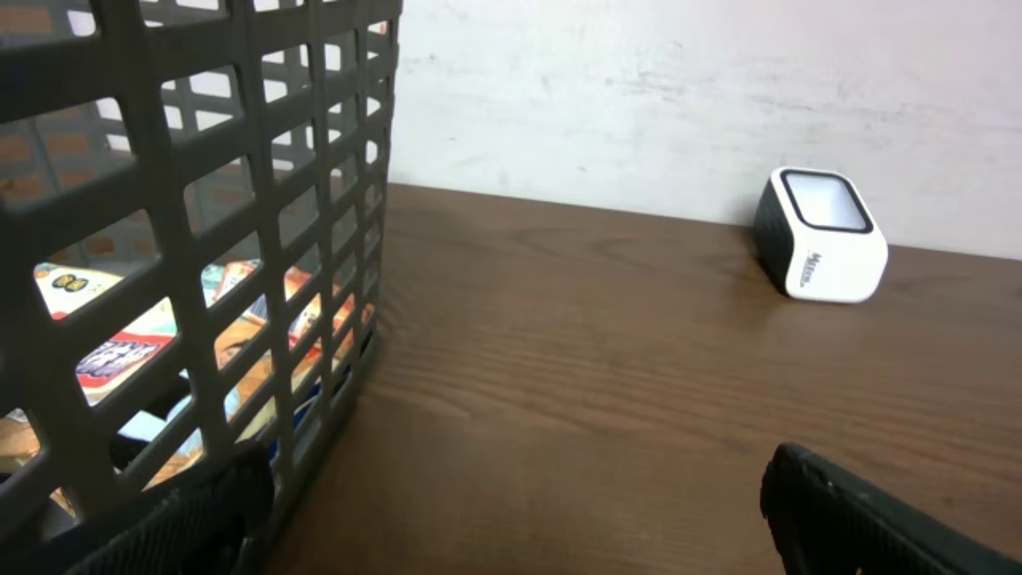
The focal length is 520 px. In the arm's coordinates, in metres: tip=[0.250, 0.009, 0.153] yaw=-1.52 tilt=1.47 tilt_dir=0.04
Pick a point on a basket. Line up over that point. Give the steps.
Basket: at (209, 240)
Spot straight below the gripper: below the picture
Gap right in the picture: about -0.076 m
Gap up in the picture: about 0.049 m
Picture right, in the arm's axes = (cos(yaw), sin(yaw)) = (cos(-1.52), sin(-1.52)) = (0.051, -0.999)
Picture up, in the arm's axes = (-sin(yaw), cos(yaw)) = (0.999, 0.051)
Move = gap right * picture right + gap up * picture up = -0.076 * (0.051, -0.999) + 0.049 * (0.999, 0.051) = (0.045, 0.078) m
New position = tip + move = (0.250, 0.009) + (0.045, 0.078) = (0.295, 0.087) m
Distance to move = sqrt(0.045^2 + 0.078^2) = 0.090 m
Lined up already (within 0.02 m)? 0.090 >= 0.02, so no
